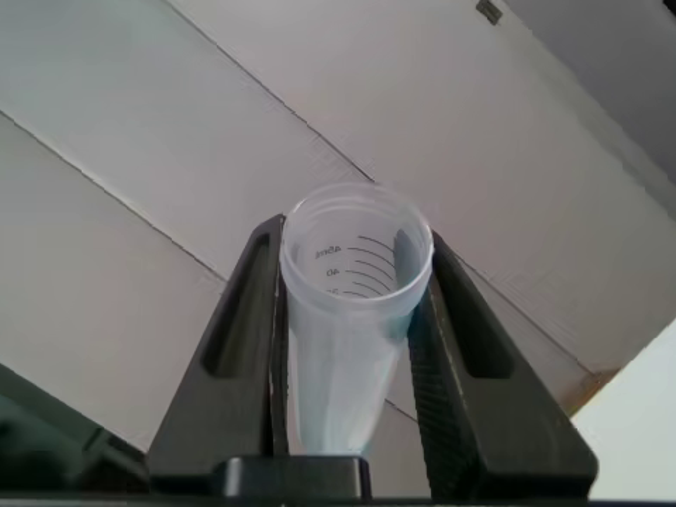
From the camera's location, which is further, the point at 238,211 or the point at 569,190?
the point at 238,211

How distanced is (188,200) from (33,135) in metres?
0.35

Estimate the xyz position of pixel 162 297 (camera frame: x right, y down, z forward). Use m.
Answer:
(-0.385, 0.097, 0.970)

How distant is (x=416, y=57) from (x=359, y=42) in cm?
10.3

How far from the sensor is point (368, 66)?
839 mm

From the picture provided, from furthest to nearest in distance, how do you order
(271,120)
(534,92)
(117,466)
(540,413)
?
1. (117,466)
2. (271,120)
3. (534,92)
4. (540,413)

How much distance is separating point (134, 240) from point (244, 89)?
402 mm

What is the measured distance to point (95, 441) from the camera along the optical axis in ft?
9.22

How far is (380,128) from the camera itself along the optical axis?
924 mm

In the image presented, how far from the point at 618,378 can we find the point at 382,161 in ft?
2.28

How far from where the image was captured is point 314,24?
81.4cm

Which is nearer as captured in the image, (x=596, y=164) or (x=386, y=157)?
(x=596, y=164)

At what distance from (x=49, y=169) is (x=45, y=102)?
0.456 ft

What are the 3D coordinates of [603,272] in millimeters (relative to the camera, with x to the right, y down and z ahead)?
(551, 40, 995)

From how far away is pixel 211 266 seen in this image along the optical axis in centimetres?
102.7

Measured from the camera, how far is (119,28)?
2.878 feet

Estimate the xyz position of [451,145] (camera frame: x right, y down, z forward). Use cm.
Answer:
(21.6, -20.8, 89.8)

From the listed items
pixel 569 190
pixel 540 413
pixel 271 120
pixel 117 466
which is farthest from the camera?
pixel 117 466

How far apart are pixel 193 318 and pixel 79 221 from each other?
0.32 meters

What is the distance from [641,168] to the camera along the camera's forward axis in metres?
0.83

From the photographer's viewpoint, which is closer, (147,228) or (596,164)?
(596,164)

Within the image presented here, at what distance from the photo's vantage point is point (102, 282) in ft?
3.01

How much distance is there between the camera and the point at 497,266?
42.60 inches
